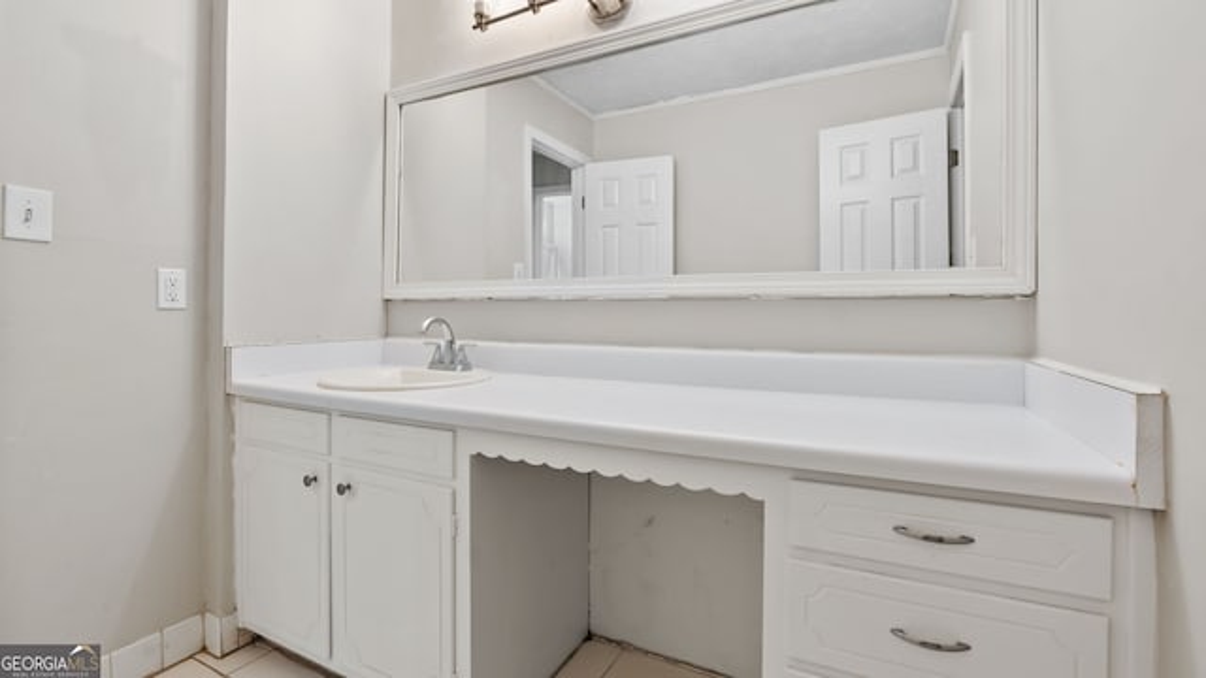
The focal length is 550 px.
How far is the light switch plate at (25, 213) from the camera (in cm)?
120.7
